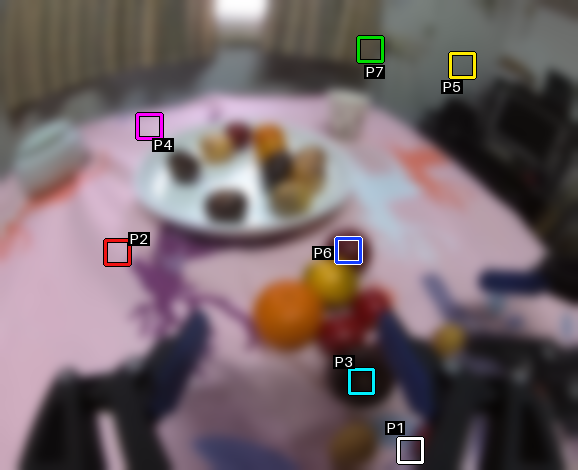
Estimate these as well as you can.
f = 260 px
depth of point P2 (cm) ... 20
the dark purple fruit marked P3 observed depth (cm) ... 13
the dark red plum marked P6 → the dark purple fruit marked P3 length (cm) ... 10
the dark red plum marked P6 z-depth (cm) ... 21
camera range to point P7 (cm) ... 79
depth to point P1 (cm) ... 11
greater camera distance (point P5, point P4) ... point P5
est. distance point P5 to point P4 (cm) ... 157
